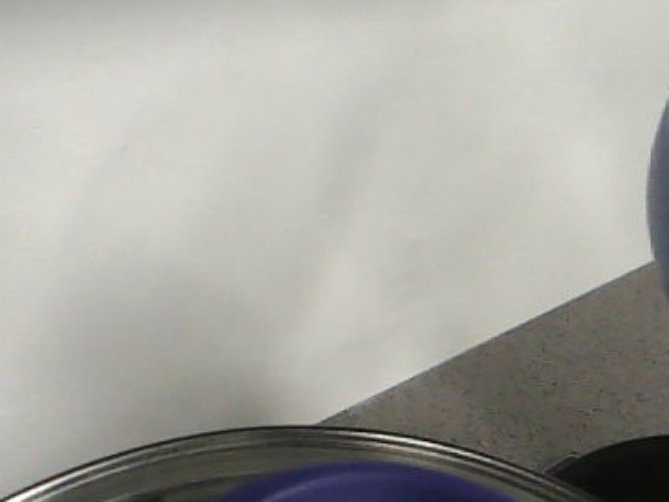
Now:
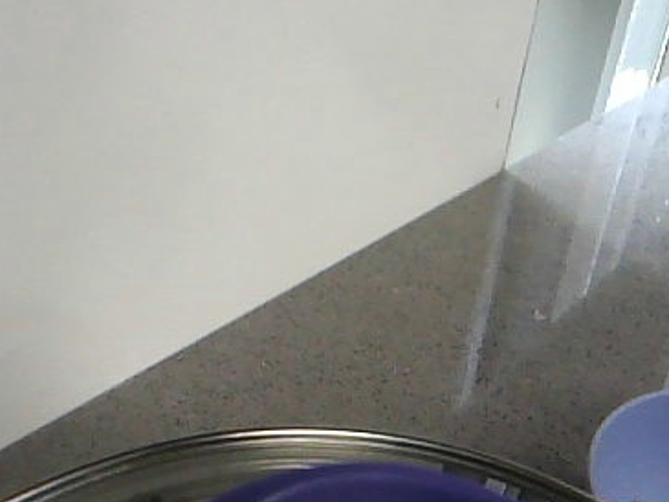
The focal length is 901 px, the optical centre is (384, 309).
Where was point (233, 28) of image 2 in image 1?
[620, 69]
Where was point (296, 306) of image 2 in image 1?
[618, 295]
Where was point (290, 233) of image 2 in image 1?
[621, 233]
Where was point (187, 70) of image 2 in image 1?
[583, 102]
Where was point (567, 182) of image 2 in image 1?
out of view
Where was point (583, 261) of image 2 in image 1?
out of view
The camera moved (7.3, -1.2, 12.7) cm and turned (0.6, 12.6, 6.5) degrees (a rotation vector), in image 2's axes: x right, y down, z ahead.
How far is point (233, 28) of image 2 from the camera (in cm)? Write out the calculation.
Same point in image 1: (620, 69)
Lens distortion: small
Without the rotation = (620, 69) rotated by (-0.6, -12.6, -6.5) degrees = (390, 73)
Shift in x = 390 - 233 = 157 px
Pixels from centre = 390 - 384 = 6 px
Depth = (focal length * move right - pixels from centre * move ahead) / shift = (901 * 7.3 - 6 * 12.7) / 157 = (6577.3 - 76.2) / 157 = 6501.1 / 157 = 41.4 cm
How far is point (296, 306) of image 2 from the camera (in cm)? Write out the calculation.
Same point in image 1: (618, 295)
Lens distortion: small
Without the rotation = (618, 295) rotated by (-0.6, -12.6, -6.5) degrees = (413, 290)
Shift in x = 413 - 296 = 117 px
Pixels from centre = 413 - 384 = 29 px
Depth = (focal length * move right - pixels from centre * move ahead) / shift = (901 * 7.3 - 29 * 12.7) / 117 = (6577.3 - 368.3) / 117 = 6209 / 117 = 53.1 cm
